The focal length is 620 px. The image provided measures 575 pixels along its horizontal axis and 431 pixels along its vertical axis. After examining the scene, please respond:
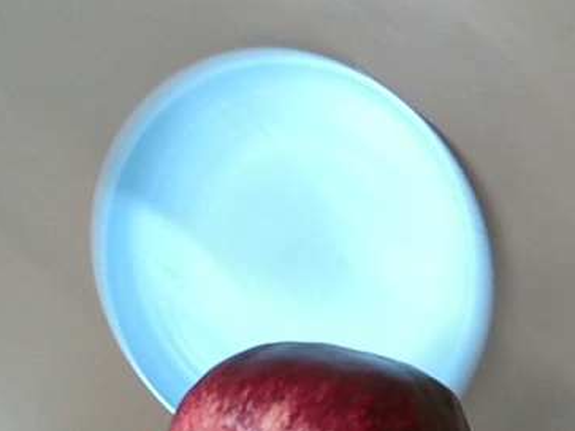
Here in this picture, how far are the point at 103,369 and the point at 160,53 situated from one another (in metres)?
0.18

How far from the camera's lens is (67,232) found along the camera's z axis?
1.202 feet

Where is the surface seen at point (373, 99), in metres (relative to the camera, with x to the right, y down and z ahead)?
(0.039, -0.052, 0.275)

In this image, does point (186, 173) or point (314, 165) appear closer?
point (314, 165)

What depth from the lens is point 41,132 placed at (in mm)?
364

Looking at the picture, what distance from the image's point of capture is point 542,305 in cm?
26.9

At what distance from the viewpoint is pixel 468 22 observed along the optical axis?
0.27 m

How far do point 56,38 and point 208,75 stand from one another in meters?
0.10

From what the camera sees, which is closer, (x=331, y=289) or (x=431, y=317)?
(x=431, y=317)

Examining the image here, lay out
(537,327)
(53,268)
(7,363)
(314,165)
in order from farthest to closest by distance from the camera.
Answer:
(7,363)
(53,268)
(314,165)
(537,327)

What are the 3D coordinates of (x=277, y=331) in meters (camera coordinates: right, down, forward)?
(-0.004, 0.060, 0.315)

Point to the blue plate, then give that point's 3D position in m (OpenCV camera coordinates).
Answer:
(303, 211), at (0.008, -0.002, 0.304)

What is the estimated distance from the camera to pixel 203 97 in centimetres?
30.9

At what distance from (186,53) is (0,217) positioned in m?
0.16

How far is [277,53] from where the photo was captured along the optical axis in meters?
0.29

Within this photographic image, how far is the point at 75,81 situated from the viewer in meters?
0.35

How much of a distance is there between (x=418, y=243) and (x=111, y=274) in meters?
0.17

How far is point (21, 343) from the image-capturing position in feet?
1.28
